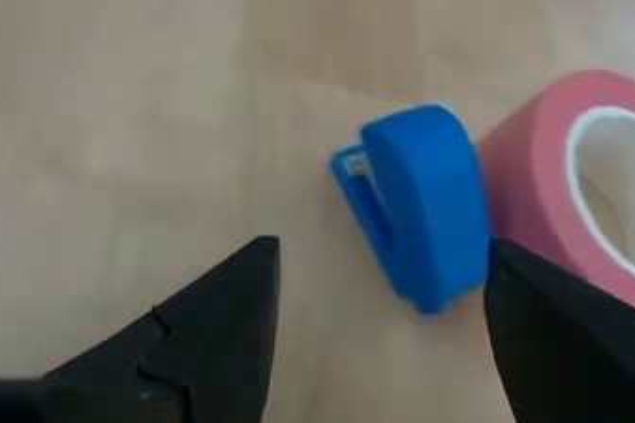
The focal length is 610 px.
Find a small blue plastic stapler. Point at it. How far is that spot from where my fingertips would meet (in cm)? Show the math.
Where the fingertips would meet: at (379, 265), depth ≈ 11.0 cm
Small blue plastic stapler: at (421, 205), depth ≈ 10.9 cm
Forward = object depth − fingertip depth = 10.9 − 11.0 = -0.1 cm
Right of the fingertips ≈ 0.8 cm
Down from the fingertips ≈ -1.1 cm
Straight-line distance = √(forward² + right² + down²) = √((-0.1)² + 0.8² + (-1.1)²) = 1.4 cm
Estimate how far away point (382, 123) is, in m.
0.116
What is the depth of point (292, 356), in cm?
11.1
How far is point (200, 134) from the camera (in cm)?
12.4
